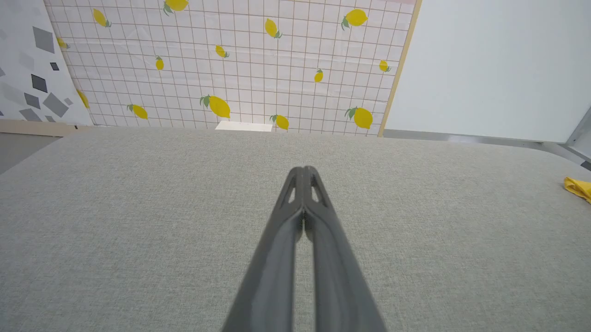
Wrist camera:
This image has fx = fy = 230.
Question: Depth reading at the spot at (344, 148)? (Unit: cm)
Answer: 40.0 cm.

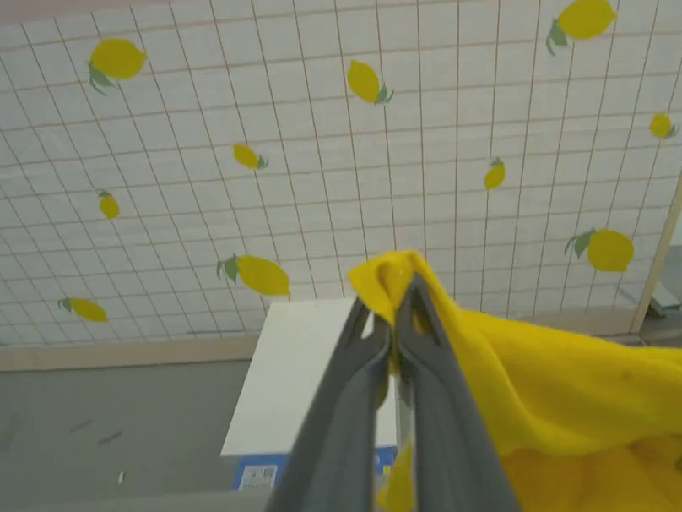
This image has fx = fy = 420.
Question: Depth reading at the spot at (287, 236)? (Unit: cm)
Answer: 68.4 cm.

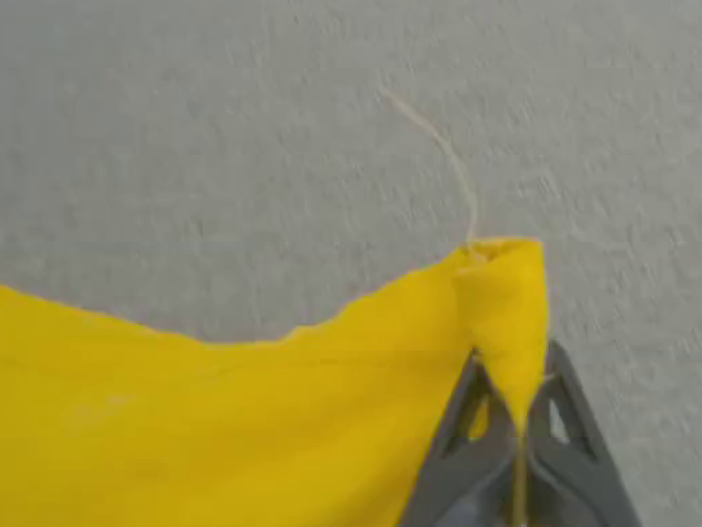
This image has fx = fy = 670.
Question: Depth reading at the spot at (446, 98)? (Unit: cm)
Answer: 25.3 cm.

